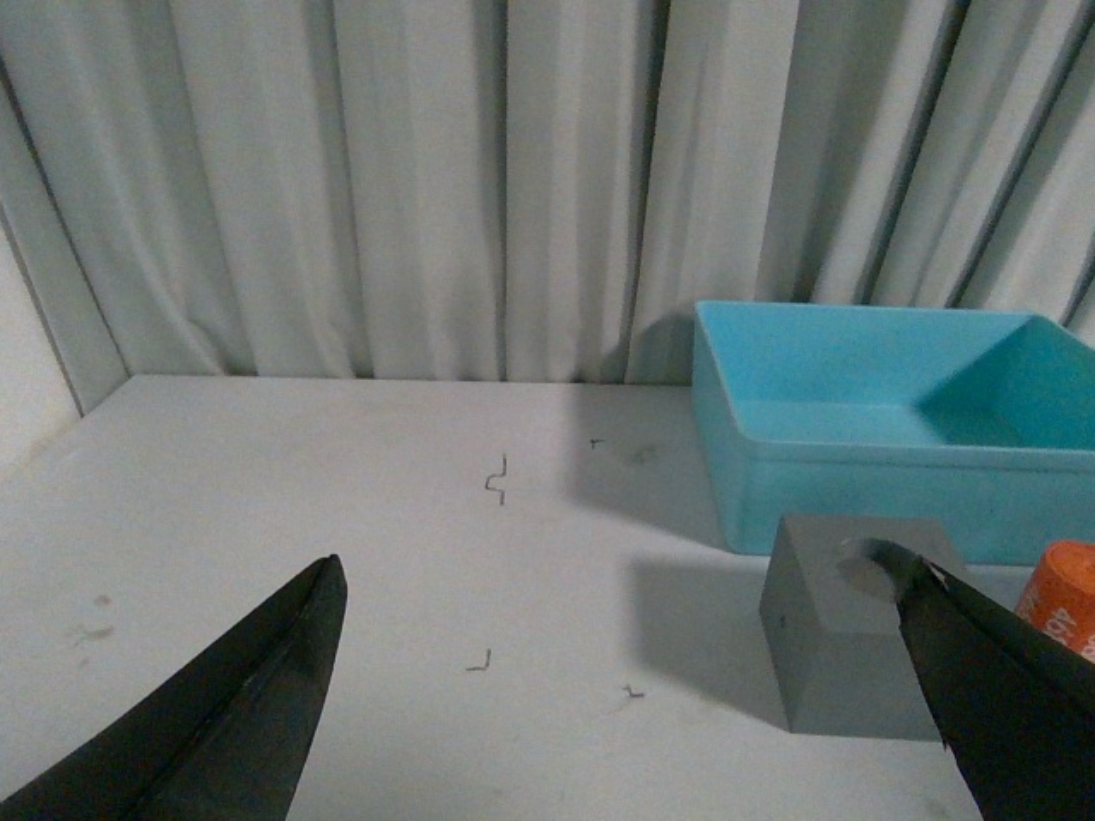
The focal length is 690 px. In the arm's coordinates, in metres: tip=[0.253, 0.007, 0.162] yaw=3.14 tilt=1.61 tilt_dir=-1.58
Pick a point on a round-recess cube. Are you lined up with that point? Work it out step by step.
Round-recess cube: pixel (856, 625)
Spot straight below the gripper: below the image
Offset right in the image: about 0.145 m
Offset up in the image: about 0.159 m
Image right, in the arm's axes = (cos(yaw), sin(yaw)) = (cos(3.14), sin(3.14)) = (-1.000, 0.002)
Image up, in the arm's axes = (-sin(yaw), cos(yaw)) = (-0.002, -1.000)
Move = offset right * image right + offset up * image up = 0.145 * (-1.000, 0.002) + 0.159 * (-0.002, -1.000) = (-0.145, -0.159) m
Goal = tip + move = (0.253, 0.007) + (-0.145, -0.159) = (0.108, -0.152) m
Distance to move = sqrt((-0.145)^2 + (-0.159)^2) = 0.215 m
Lined up (within 0.02 m)? 0.215 >= 0.02, so no
